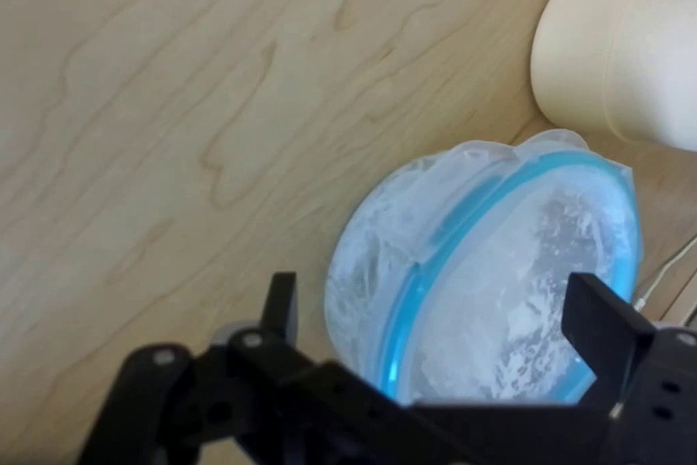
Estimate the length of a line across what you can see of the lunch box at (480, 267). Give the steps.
Actual size ~ 16.0 cm
Edge pixels: (329, 267), (638, 267)
Size in pixels = 638 - 329 = 309 px
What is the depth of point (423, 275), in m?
0.177
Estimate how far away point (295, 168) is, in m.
0.229
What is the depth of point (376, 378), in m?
0.192
